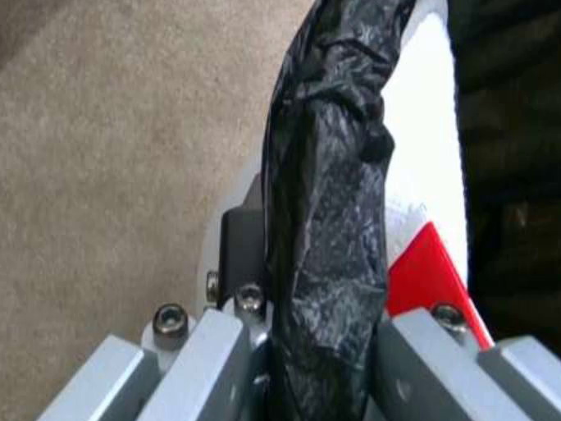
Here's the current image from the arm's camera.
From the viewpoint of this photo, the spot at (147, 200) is 44.2 centimetres away.
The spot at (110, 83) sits 45.3 centimetres from the camera.
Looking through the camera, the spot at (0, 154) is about 37.2 centimetres away.
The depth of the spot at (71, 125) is 41.7 centimetres.
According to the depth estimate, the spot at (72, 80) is 43.0 centimetres from the camera.
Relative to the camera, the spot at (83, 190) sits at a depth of 40.7 centimetres.
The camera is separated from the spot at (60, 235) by 38.4 centimetres.
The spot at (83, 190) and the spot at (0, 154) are 8.2 centimetres apart.
